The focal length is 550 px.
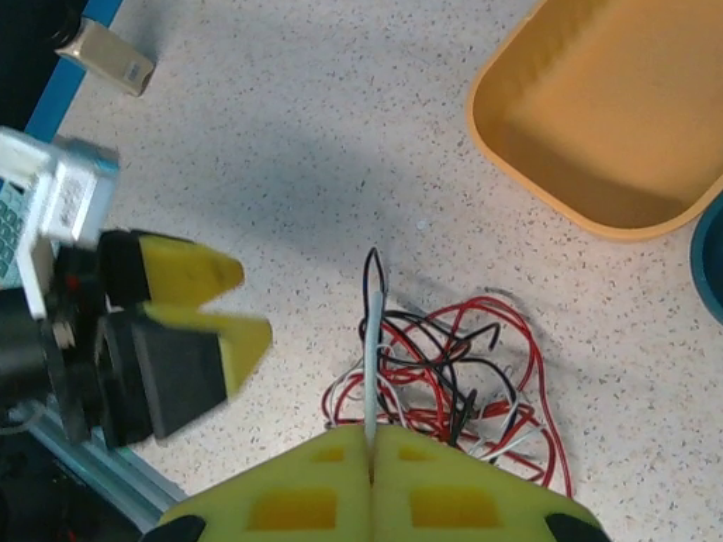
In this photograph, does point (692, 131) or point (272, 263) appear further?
point (272, 263)

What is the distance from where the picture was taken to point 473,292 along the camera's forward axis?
1.324 ft

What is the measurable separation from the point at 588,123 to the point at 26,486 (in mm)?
532

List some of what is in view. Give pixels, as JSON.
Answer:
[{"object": "white strand", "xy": [372, 372]}]

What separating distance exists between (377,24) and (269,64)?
0.367 feet

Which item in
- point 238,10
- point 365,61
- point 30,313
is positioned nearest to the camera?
point 30,313

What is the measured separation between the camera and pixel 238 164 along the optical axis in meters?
0.51

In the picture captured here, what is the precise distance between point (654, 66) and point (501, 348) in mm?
227

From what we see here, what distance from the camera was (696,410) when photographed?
0.34m

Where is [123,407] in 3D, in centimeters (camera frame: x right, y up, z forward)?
(-10.5, -6.0, 24.4)

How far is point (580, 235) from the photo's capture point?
382mm

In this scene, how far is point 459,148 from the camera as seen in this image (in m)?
0.43

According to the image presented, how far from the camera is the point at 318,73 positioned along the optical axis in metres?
0.50

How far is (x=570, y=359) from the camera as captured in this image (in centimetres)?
36.9

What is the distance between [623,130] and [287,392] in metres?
0.32

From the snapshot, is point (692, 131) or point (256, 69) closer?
point (692, 131)

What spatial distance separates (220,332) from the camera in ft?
0.80

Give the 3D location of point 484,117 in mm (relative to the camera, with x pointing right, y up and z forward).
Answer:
(85, 106, 377)
